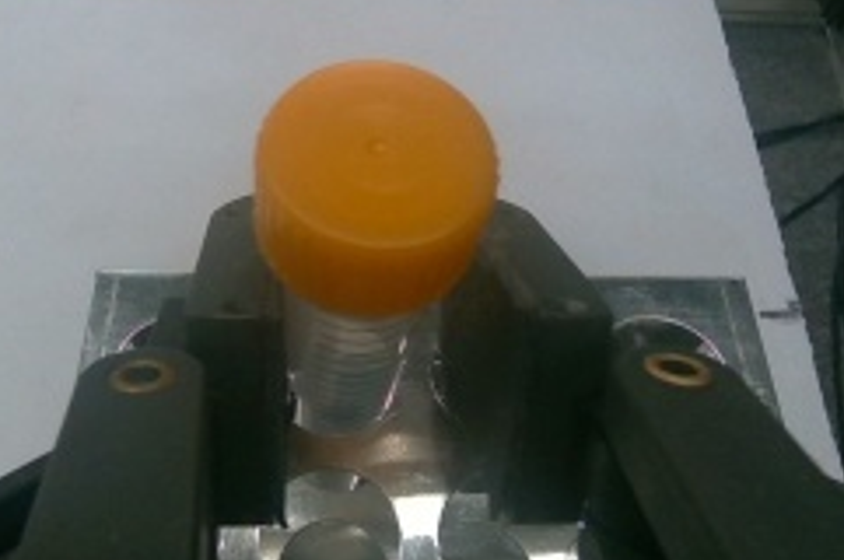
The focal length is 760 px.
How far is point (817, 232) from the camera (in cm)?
102.0
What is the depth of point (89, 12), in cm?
25.9
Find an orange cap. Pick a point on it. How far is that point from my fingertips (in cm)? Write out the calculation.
Where the fingertips would meet: pixel (371, 310), depth ≈ 11.2 cm
Orange cap: pixel (376, 155), depth ≈ 6.0 cm
Ahead = object depth - fingertip depth = 6.0 - 11.2 = -5.2 cm
Right of the fingertips ≈ -0.4 cm
Down from the fingertips ≈ -1.5 cm
Straight-line distance = √(ahead² + right² + down²) = √((-5.2)² + (-0.4)² + (-1.5)²) = 5.4 cm
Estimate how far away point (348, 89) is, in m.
0.06
